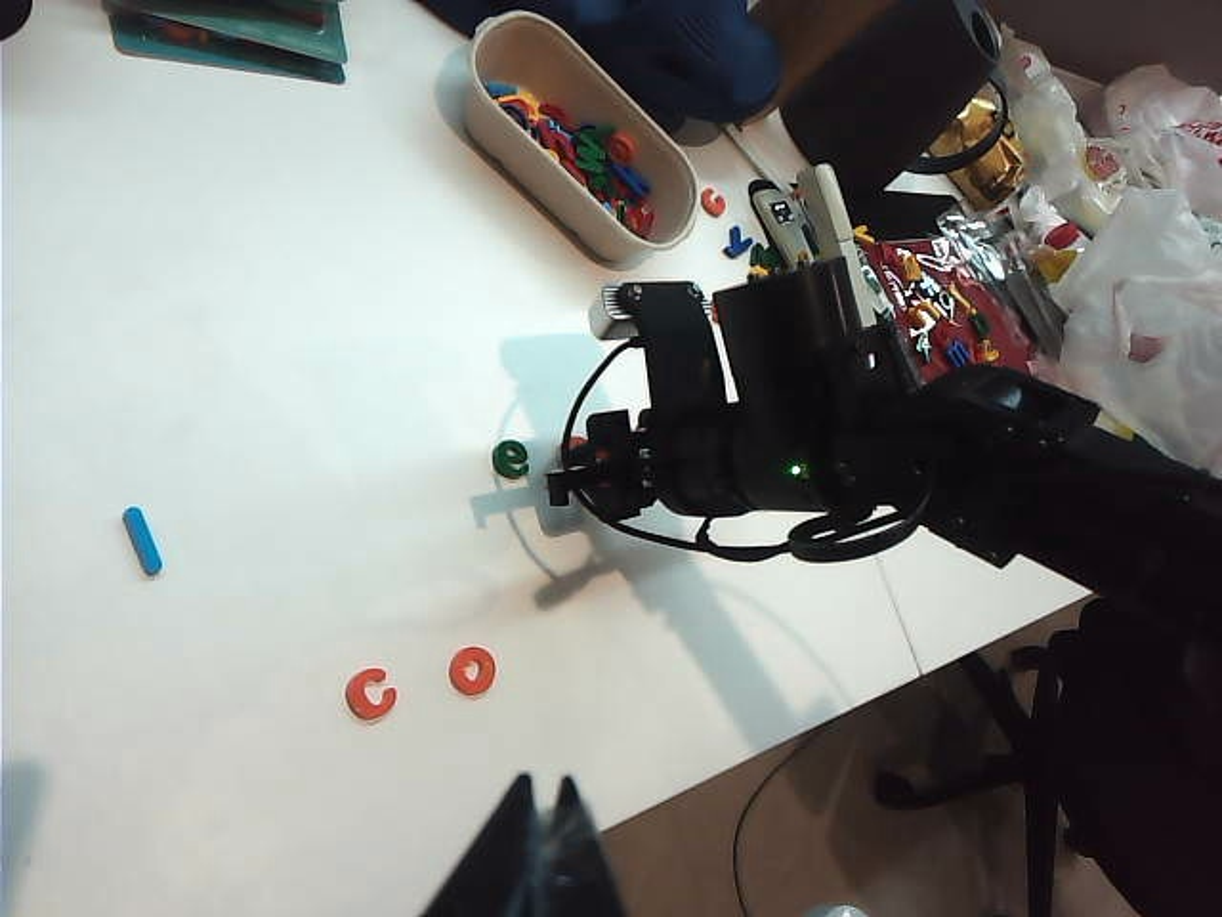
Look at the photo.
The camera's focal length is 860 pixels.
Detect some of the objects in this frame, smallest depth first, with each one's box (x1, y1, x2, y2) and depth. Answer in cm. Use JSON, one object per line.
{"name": "beige plastic container", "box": [466, 11, 697, 264], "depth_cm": 61.8}
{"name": "dark blue fabric item", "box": [420, 0, 781, 126], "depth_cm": 65.6}
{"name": "black speaker", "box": [781, 0, 999, 210], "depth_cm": 79.6}
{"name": "white plastic bag", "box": [1050, 189, 1222, 478], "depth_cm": 92.9}
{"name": "white plastic bag", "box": [999, 27, 1125, 233], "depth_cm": 106.6}
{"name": "white plastic bag", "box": [1090, 65, 1222, 216], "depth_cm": 133.9}

